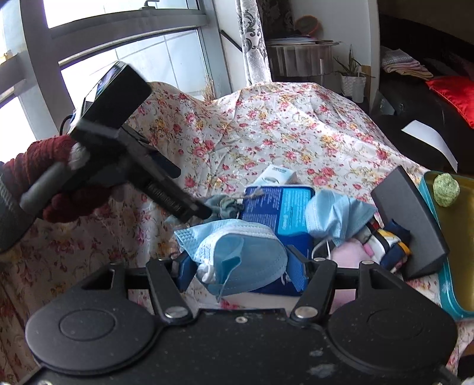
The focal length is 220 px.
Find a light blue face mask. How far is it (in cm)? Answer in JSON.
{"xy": [239, 256], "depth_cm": 11.0}
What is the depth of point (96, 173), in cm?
17.5
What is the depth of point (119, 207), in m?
0.30
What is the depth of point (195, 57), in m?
1.19
